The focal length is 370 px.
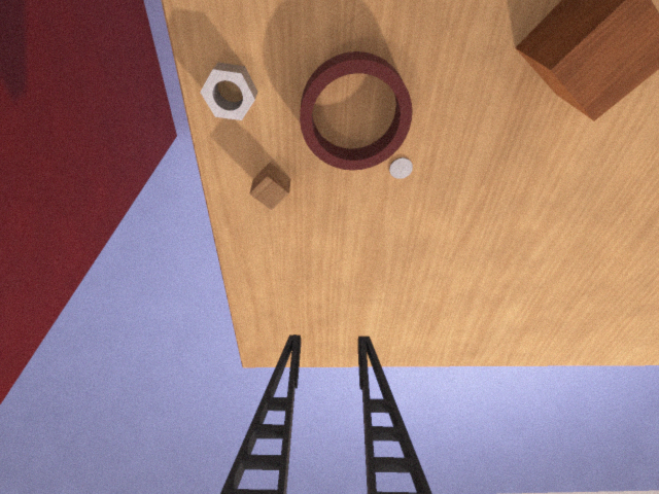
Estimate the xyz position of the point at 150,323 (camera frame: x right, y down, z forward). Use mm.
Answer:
(-942, 405, 1954)

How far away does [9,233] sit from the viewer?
0.579m

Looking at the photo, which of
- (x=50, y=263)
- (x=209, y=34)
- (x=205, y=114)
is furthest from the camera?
(x=50, y=263)

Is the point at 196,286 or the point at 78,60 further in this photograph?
the point at 196,286

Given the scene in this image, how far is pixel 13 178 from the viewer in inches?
23.08

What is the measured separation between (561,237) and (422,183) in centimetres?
19.6

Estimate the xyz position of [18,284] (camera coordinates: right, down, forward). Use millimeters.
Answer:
(-501, 60, 596)

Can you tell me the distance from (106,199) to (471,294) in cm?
80.2

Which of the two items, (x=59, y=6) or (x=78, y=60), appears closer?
(x=59, y=6)

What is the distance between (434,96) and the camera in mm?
330

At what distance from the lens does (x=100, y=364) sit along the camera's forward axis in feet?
7.203

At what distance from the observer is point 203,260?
1669mm

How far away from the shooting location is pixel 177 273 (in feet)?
5.630

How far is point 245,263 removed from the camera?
45.8cm

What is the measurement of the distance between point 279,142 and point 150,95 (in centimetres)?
92.3

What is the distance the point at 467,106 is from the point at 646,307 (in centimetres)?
44.2

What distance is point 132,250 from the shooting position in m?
1.618
